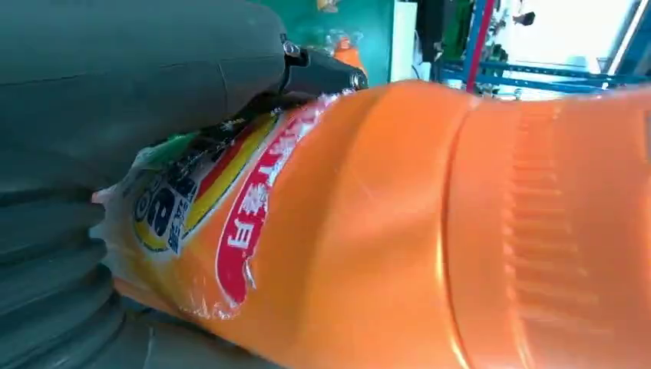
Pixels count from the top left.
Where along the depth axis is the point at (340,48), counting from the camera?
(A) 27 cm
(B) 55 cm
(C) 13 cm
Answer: (B) 55 cm
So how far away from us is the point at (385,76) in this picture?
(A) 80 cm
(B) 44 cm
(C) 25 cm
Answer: (A) 80 cm
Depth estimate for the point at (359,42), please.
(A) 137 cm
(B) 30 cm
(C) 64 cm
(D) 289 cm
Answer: (C) 64 cm
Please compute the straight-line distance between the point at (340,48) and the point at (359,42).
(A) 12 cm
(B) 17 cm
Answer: (A) 12 cm
